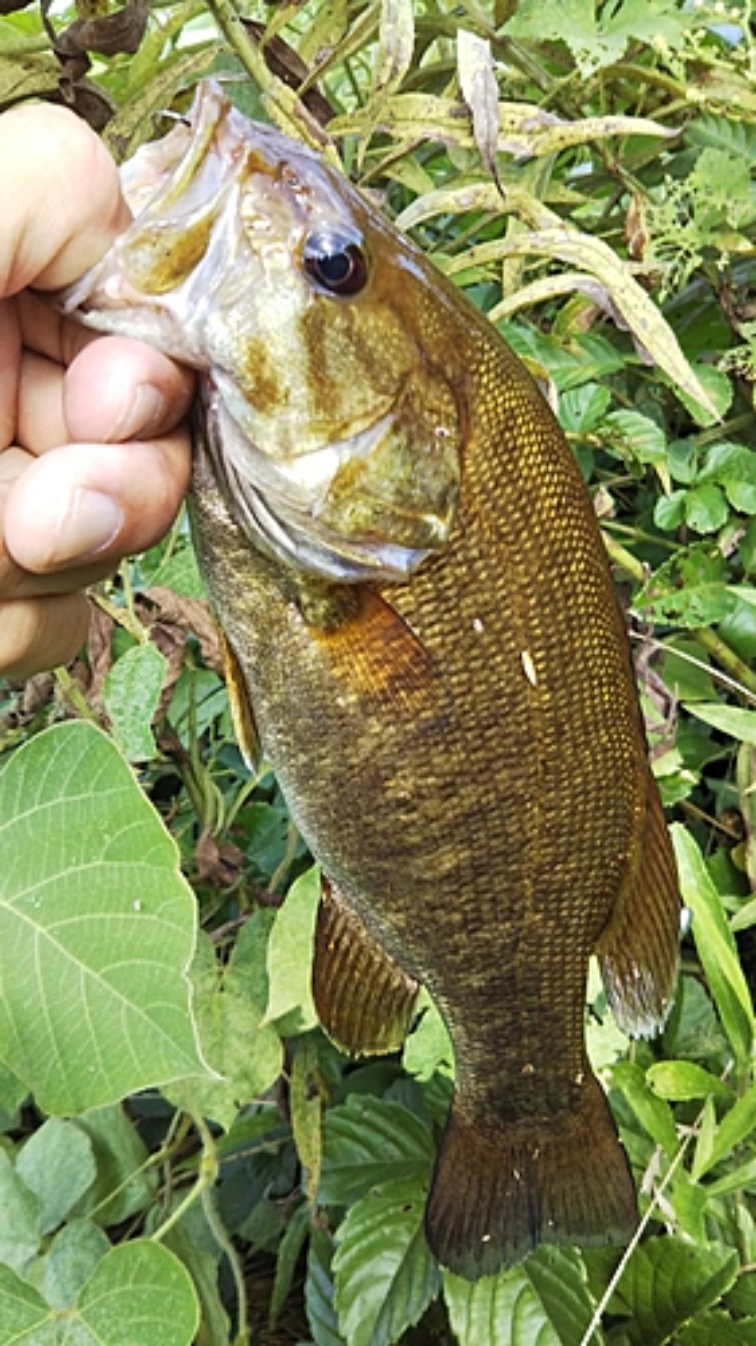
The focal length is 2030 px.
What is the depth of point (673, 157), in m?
0.514
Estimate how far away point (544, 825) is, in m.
0.383
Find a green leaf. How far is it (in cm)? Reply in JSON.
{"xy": [716, 946], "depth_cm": 43.9}
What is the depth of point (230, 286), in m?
0.327
